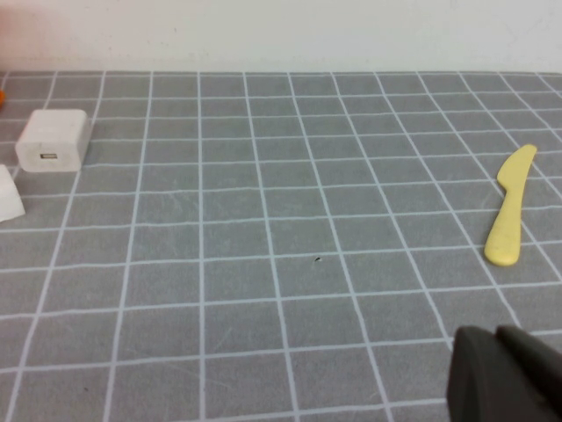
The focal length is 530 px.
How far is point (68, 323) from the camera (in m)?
0.324
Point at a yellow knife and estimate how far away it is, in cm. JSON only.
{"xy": [502, 248], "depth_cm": 39.8}
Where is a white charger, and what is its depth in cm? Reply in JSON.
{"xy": [54, 141], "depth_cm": 42.5}
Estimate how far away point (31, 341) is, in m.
0.313
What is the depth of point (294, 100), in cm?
56.1
